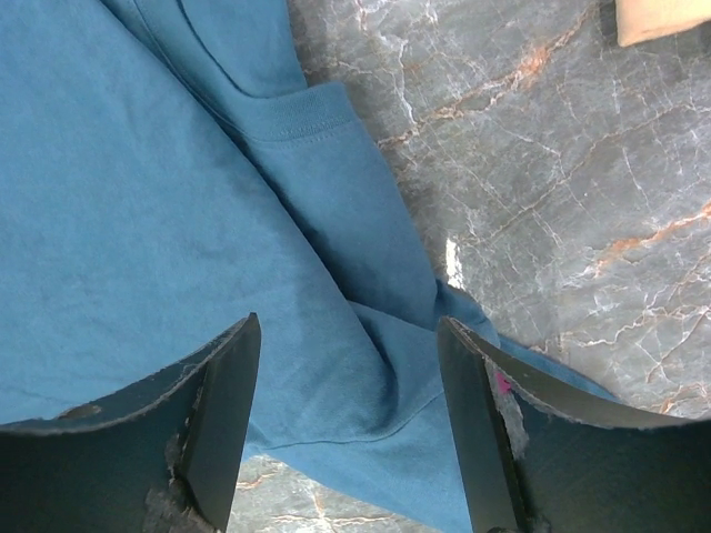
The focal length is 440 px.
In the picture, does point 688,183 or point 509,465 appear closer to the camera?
point 509,465

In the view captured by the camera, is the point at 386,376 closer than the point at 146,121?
Yes

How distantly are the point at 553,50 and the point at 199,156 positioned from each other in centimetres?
17.4

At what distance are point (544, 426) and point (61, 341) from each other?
0.268 metres

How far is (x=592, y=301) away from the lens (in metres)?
0.219

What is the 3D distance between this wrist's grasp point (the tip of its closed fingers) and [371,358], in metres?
0.030

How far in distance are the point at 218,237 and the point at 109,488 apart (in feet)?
0.522

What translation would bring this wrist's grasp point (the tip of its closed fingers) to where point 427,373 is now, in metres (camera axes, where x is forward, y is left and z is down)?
(0.021, -0.031, 0.021)

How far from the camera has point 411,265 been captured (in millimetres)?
203

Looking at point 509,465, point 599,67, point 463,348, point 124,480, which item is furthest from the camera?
point 599,67

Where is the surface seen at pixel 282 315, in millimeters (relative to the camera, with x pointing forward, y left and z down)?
(190, 31, 21)

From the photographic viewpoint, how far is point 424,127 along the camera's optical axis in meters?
0.213

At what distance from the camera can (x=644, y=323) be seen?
21.8 cm

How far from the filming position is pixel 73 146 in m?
0.229

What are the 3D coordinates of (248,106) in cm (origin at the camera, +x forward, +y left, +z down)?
(19.9, 4.8, -7.4)

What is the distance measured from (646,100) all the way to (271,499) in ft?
0.943

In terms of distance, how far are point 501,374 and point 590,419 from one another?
1.07 inches

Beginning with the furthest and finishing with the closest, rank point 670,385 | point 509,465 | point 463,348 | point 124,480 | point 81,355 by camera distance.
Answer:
point 81,355 > point 670,385 > point 463,348 > point 509,465 > point 124,480

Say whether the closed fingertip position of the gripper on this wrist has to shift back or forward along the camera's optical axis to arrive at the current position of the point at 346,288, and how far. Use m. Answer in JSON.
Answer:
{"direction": "forward", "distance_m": 0.052}

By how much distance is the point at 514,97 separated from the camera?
207mm

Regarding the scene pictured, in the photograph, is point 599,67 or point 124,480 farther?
point 599,67

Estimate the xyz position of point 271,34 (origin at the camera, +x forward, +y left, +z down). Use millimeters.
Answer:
(191, 36, -103)

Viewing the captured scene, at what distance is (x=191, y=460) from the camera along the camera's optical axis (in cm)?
8.6

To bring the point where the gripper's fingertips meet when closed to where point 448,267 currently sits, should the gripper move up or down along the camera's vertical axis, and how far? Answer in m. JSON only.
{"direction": "up", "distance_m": 0.021}

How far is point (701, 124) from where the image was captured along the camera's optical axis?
202 millimetres

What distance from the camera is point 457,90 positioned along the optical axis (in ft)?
0.685

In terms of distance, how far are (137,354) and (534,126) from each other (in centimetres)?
24.3
